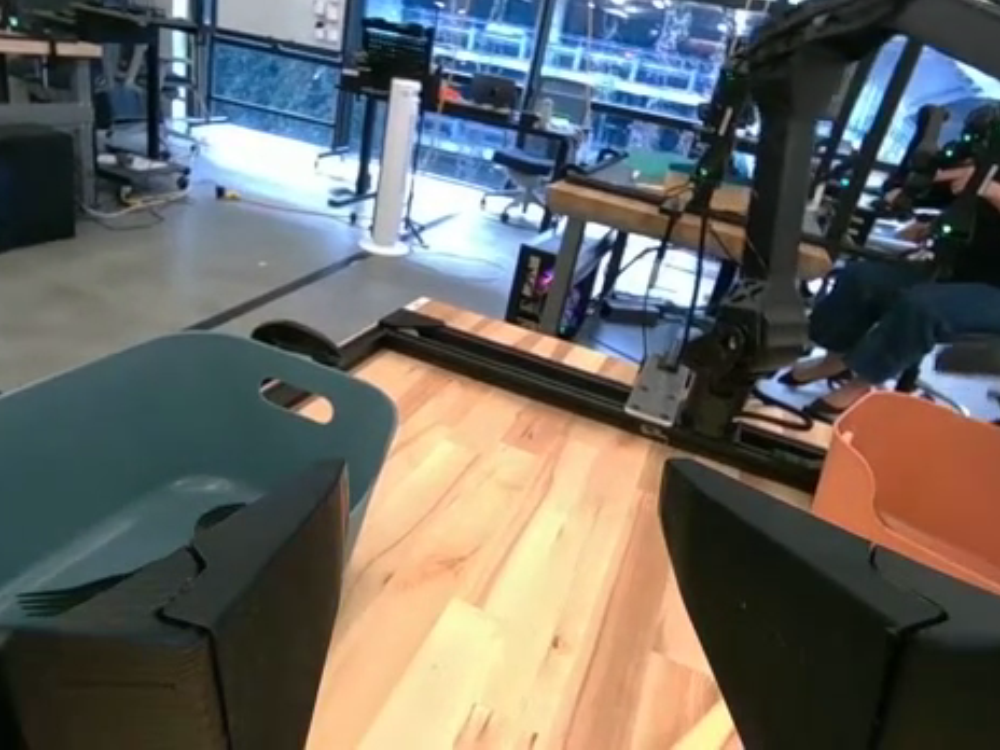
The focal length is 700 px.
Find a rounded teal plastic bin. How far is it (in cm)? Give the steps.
Location: (35, 494)
Endpoints: (62, 374), (112, 572)
Apparent size = √((112 - 62)² + (572 - 374)²) = 204 px
Actual size ≈ 12.9 cm
Distance = focal length × actual size / apparent size = 700 × 12.9 / 204 = 44.3 cm
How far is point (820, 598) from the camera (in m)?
0.07
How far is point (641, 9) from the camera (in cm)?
398.6
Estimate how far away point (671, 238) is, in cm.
188.5
